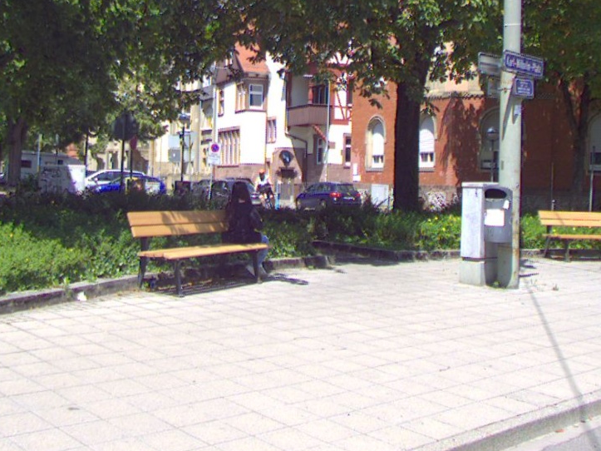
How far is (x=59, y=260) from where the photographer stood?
26.7 ft

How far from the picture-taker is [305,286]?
31.8 feet

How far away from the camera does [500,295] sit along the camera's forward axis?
10301 mm

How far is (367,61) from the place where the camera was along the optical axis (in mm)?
18878

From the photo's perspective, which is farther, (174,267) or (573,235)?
(573,235)

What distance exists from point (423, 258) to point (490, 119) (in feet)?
81.2

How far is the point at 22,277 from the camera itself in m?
7.73

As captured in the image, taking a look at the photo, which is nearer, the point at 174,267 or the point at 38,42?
the point at 174,267

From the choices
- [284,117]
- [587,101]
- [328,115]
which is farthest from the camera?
[284,117]

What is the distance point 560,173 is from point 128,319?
109 ft

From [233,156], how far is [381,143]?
21711 mm

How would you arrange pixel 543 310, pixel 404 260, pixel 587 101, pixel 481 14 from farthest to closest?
pixel 587 101 > pixel 481 14 > pixel 404 260 > pixel 543 310

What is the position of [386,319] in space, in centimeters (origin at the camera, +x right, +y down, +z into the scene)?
(79, 86, 810)

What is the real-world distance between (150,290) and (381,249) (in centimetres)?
625

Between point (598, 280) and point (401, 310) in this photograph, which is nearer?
point (401, 310)

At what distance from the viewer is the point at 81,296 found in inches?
317

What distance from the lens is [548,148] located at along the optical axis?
37347 millimetres

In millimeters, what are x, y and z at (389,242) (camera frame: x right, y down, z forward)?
(1515, 277, 14846)

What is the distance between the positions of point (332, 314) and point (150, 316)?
6.12ft

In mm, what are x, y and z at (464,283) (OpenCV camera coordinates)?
(2089, 712, 11160)

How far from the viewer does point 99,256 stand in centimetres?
892

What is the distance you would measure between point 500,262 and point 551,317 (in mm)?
2600

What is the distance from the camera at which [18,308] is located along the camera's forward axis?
7.16 metres
